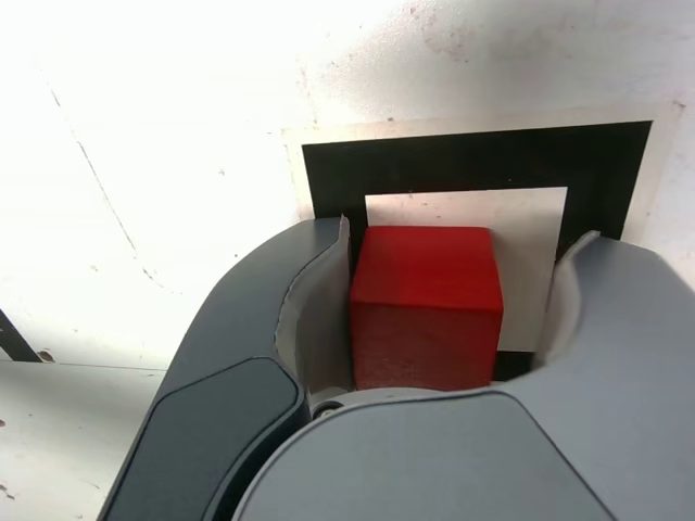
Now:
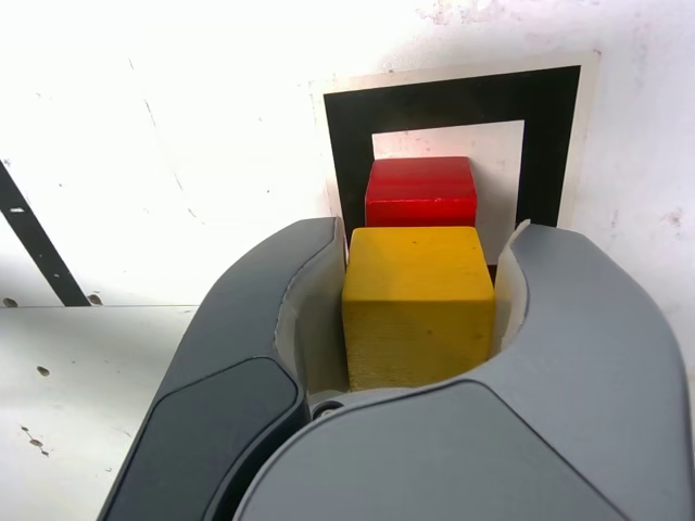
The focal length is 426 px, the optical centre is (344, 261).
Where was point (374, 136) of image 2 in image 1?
[368, 198]
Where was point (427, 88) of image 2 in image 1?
[438, 143]
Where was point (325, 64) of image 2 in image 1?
[303, 108]
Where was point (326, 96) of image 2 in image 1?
[305, 147]
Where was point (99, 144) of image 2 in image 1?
[30, 193]
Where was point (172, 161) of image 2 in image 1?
[118, 215]
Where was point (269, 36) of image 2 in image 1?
[229, 70]
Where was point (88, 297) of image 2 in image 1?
[38, 354]
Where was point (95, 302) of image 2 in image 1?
[46, 359]
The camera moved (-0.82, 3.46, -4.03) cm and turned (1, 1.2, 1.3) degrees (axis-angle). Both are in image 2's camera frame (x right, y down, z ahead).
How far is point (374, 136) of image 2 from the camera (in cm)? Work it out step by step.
Match in image 1: (368, 198)
Lens distortion: small
Corrected for the turn = (368, 198) rotated by (-1, -1.2, -1.3) degrees = (358, 205)
Disparity in y = 205 - 136 = 69 px
Pixels from centre = 205 - 261 = -56 px
Depth = (focal length × move down - pixels from centre × move ahead) / disparity = (426 × 3.46 - (-56) × (-4.03)) / 69 = (1473.96 - 225.68) / 69 = 1248.28 / 69 = 18.1 cm
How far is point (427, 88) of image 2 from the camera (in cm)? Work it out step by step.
Match in image 1: (438, 143)
Lens distortion: small
Corrected for the turn = (438, 143) rotated by (-1, -1.2, -1.3) degrees = (426, 149)
Disparity in y = 149 - 88 = 61 px
Pixels from centre = 149 - 261 = -112 px
Depth = (focal length × move down - pixels from centre × move ahead) / disparity = (426 × 3.46 - (-112) × (-4.03)) / 61 = (1473.96 - 451.36) / 61 = 1022.6 / 61 = 16.8 cm
